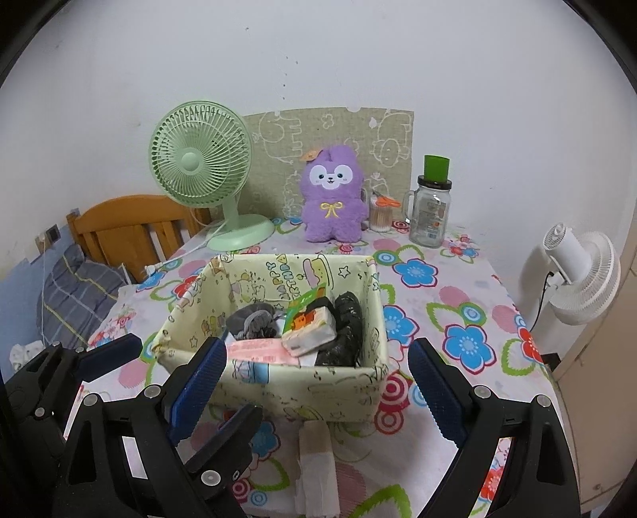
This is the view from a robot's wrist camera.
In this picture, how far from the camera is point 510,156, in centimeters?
43.1 cm.
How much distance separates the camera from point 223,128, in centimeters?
34.5 cm.
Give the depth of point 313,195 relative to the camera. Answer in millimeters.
489 mm.
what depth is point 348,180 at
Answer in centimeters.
48.0 cm.
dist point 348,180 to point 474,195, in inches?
13.5 in.
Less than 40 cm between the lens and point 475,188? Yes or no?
No.
